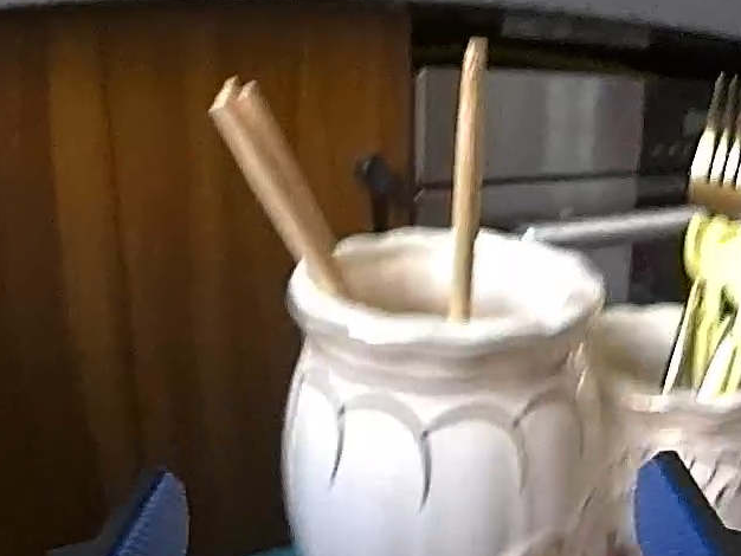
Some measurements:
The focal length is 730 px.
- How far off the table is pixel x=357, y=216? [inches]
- It's 3.9 in up.
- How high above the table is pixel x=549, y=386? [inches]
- It's 5.1 in up.
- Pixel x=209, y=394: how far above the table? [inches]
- It's 0.0 in up.
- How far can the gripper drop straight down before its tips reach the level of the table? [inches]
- The drop is 5.4 in.
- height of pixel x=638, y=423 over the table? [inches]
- Its height is 4.2 in.
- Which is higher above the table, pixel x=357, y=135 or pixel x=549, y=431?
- It's pixel x=357, y=135.
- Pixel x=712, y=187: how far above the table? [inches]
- It's 6.3 in up.
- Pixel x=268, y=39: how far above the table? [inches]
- Its height is 8.2 in.
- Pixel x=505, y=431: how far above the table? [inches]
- It's 4.8 in up.
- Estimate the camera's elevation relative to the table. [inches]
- The camera is at 8.5 in.
